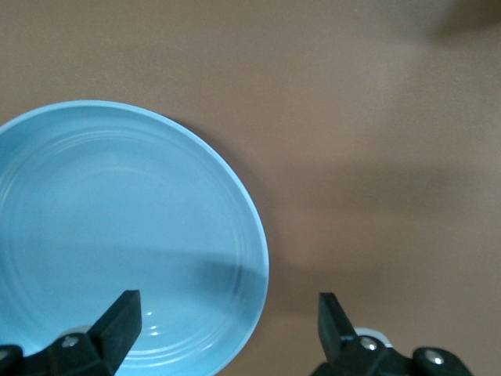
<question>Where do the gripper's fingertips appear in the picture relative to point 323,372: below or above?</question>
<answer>The gripper's fingertips appear above point 323,372 in the picture.</answer>
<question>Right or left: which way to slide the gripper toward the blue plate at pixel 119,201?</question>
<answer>The answer is left.</answer>
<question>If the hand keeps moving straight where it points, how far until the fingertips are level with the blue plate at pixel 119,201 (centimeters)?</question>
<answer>About 4.0 cm along the axis.</answer>
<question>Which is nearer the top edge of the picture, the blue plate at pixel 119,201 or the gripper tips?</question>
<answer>The blue plate at pixel 119,201 is closer to the top edge than the gripper tips.</answer>
